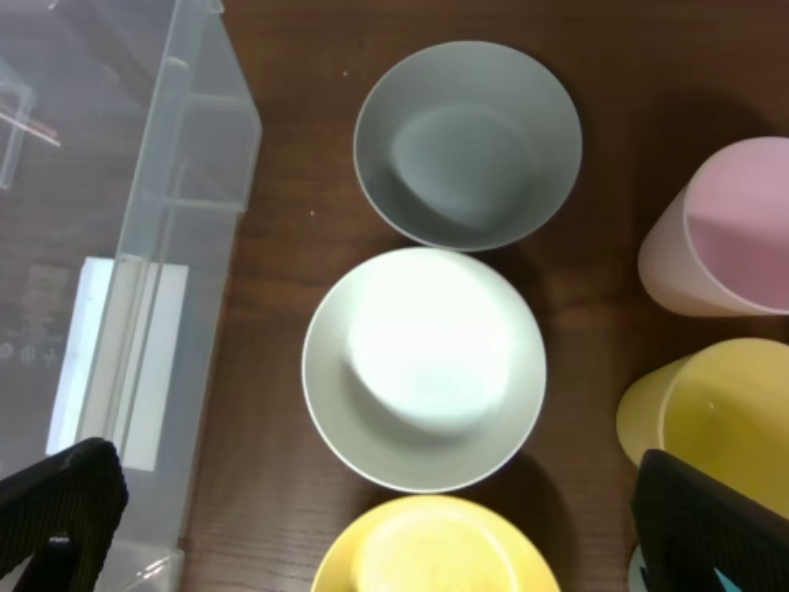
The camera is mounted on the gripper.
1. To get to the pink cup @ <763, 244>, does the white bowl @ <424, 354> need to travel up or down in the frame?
up
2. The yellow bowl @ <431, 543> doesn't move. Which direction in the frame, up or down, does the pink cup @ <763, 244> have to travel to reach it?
down
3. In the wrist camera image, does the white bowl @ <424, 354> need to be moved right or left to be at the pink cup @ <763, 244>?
right
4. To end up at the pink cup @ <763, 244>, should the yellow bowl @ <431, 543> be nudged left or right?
right
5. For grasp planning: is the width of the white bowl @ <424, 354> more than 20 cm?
no
